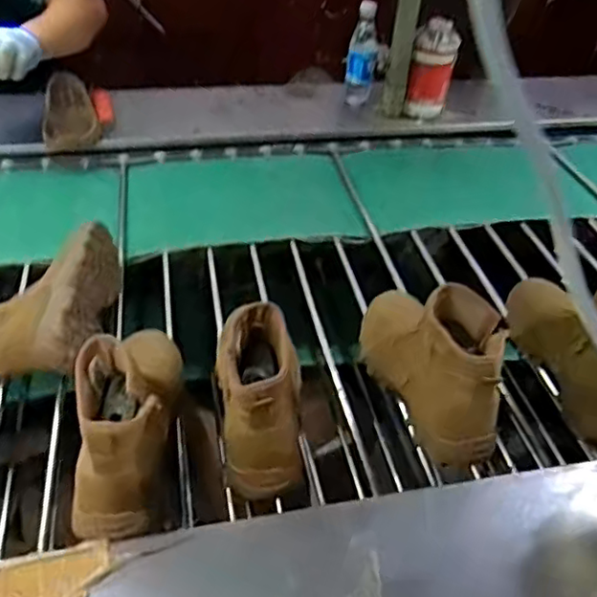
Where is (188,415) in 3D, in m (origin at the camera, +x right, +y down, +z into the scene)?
(-0.224, 0.239, 1.281)

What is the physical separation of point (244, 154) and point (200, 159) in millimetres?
86

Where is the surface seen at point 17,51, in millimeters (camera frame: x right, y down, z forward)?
(-459, -404, 1018)

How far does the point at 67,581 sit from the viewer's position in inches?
22.25

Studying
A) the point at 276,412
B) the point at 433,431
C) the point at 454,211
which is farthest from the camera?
the point at 454,211

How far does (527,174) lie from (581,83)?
0.409 meters

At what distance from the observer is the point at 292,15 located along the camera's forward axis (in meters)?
2.530

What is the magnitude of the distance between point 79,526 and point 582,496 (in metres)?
0.519

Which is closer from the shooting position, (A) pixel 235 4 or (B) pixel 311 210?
(B) pixel 311 210

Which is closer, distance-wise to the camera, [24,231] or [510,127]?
[24,231]

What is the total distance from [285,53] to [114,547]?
93.74 inches

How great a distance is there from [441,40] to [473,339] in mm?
784

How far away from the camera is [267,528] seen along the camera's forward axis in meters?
0.616

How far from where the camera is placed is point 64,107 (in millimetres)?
1220

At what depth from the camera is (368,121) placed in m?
1.329

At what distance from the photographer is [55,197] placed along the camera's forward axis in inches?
43.07

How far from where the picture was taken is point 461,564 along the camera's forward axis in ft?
2.017

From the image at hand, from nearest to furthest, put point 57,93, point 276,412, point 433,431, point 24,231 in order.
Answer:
point 276,412 < point 433,431 < point 24,231 < point 57,93

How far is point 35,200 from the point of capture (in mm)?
1083

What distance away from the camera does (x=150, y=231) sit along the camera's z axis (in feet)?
3.391

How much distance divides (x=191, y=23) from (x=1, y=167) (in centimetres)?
152.7

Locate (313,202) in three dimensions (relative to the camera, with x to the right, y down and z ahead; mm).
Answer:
(26, -170, 1105)

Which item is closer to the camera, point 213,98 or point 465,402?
point 465,402
